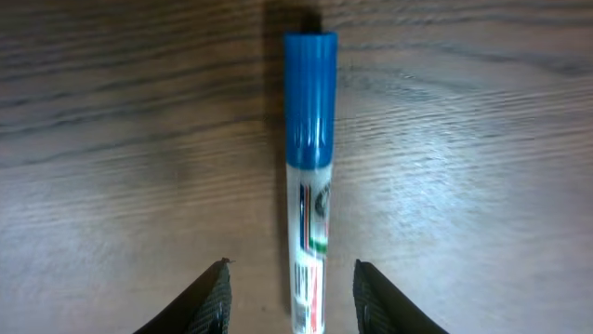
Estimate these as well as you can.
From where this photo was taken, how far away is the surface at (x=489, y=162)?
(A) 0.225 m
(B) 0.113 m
(B)

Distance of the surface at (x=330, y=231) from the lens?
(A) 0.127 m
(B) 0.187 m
(A)

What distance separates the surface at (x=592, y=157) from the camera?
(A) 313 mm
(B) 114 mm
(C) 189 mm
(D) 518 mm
(B)

